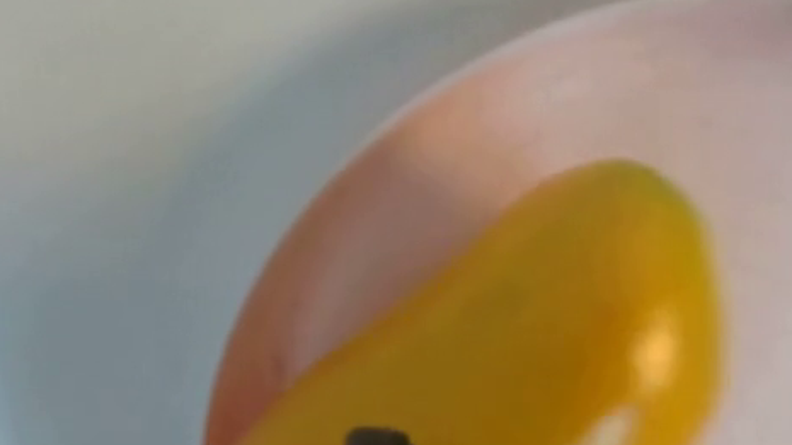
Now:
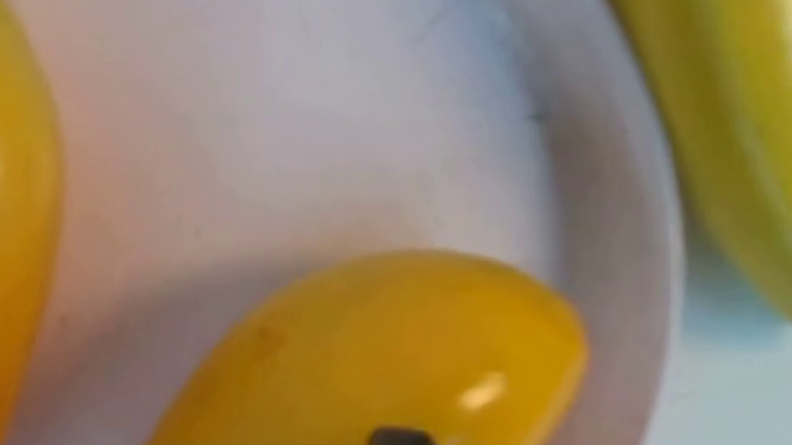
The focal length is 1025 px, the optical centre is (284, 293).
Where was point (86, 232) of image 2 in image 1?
hidden
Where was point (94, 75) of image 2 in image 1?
hidden
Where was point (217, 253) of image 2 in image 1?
hidden
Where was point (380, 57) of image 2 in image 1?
out of view
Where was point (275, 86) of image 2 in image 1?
out of view
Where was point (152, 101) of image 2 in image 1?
hidden
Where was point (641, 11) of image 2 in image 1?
out of view
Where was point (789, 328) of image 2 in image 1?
out of view
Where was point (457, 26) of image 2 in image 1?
out of view
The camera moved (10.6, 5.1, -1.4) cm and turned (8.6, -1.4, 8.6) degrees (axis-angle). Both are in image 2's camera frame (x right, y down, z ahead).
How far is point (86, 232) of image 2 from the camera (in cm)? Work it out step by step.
Match in image 1: hidden, so can't triangulate
Estimated depth ≈ 21.6 cm
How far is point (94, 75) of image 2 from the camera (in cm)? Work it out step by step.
Match in image 1: hidden, so can't triangulate
Estimated depth ≈ 21.2 cm
